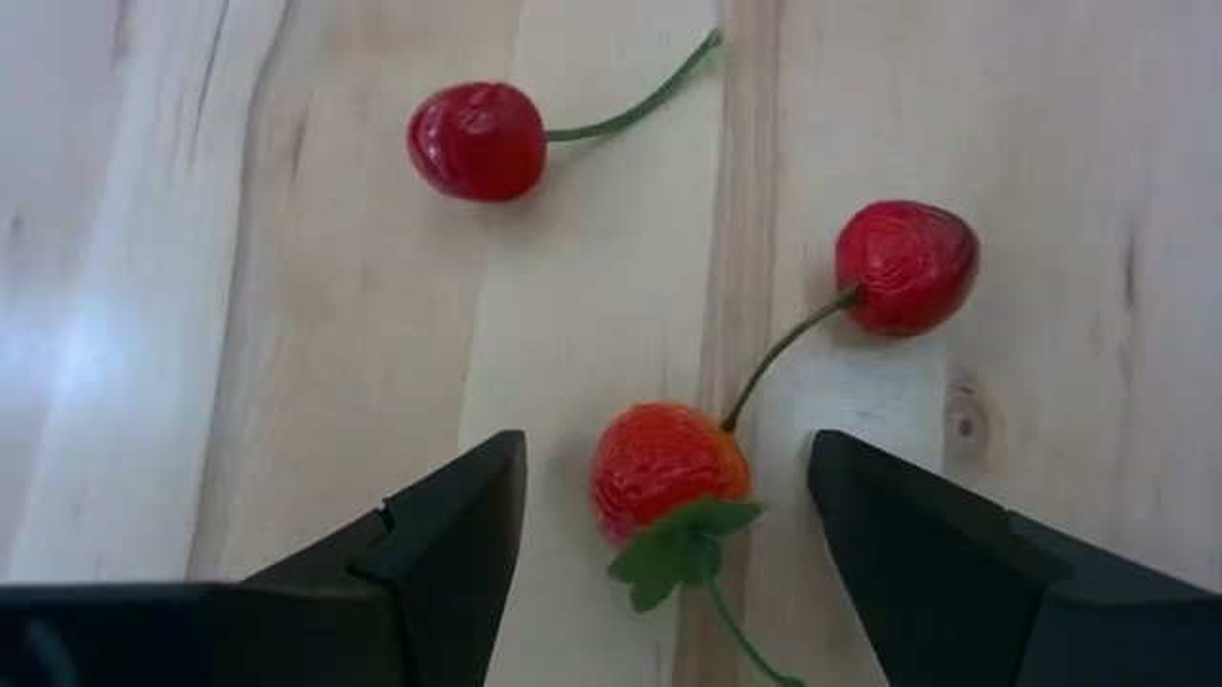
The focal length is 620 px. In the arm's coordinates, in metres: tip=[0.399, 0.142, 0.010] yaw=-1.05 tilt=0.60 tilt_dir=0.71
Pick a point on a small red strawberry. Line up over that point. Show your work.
Small red strawberry: at (661, 479)
Going straight down, the gripper lands at: (673, 457)
Gap right in the picture ≈ -0.001 m
Gap up in the picture ≈ -0.004 m
Picture right, in the arm's axes = (cos(yaw), sin(yaw)) = (cos(-1.05), sin(-1.05)) = (0.498, -0.867)
Picture up, in the arm's axes = (-sin(yaw), cos(yaw)) = (0.867, 0.498)
Move = gap right · picture right + gap up · picture up = -0.001 · (0.498, -0.867) + (-0.004) · (0.867, 0.498) = (-0.004, -0.001) m
Goal = tip + move = (0.399, 0.142) + (-0.004, -0.001) = (0.395, 0.141) m
Length of the move = √((-0.004)² + (-0.001)²) = 0.004 m
Lined up already (within 0.02 m)? 0.004 < 0.02, so yes
